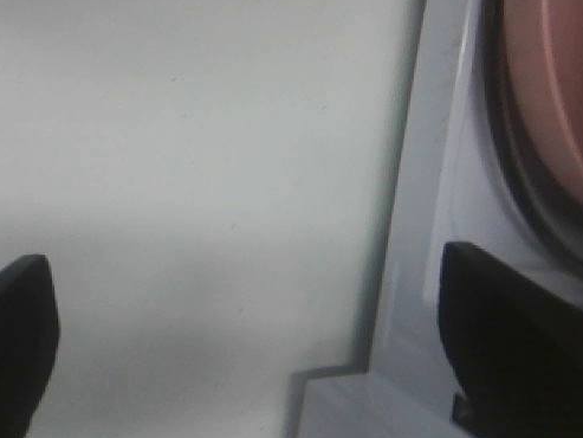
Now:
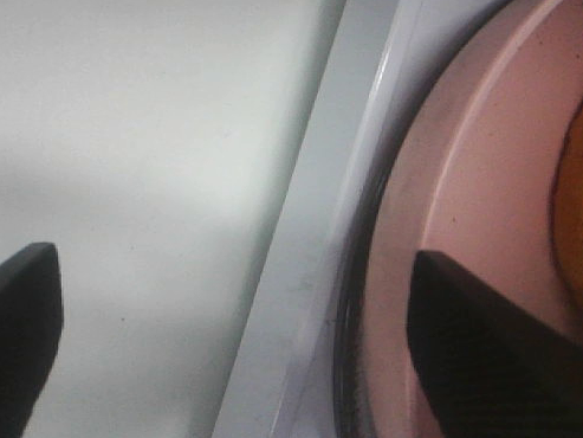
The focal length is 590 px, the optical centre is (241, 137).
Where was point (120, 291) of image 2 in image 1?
[320, 75]
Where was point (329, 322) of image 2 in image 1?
[477, 62]
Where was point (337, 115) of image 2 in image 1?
out of view
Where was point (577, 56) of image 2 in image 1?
out of view
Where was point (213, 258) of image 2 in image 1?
[376, 55]
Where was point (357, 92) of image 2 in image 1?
out of view
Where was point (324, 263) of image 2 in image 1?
[471, 20]
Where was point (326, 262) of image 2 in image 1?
[472, 20]
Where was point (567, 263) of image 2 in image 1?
out of view
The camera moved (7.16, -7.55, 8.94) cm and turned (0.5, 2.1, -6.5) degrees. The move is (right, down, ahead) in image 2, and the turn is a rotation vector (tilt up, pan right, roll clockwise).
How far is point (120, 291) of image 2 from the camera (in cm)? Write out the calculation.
Match in image 1: (320, 75)
Lens distortion: small
Without the rotation = (320, 75) rotated by (-0.5, -2.1, 6.5) degrees = (304, 89)
Shift in y = 89 − 291 = -202 px
Pixels from centre = 89 − 137 = -48 px
Depth = (focal length × move down − pixels from centre × move ahead) / shift = (590 × (-7.55) − (-48) × 8.94) / (-202) = (-4454.5 − (-429.12)) / (-202) = -4025.38 / (-202) = 19.9 cm
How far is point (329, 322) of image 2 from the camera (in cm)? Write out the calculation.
Match in image 1: (477, 62)
Lens distortion: small
Without the rotation = (477, 62) rotated by (-0.5, -2.1, 6.5) degrees = (459, 94)
Shift in y = 94 − 322 = -228 px
Pixels from centre = 94 − 137 = -43 px
Depth = (focal length × move down − pixels from centre × move ahead) / shift = (590 × (-7.55) − (-43) × 8.94) / (-228) = (-4454.5 − (-384.42)) / (-228) = -4070.08 / (-228) = 17.9 cm
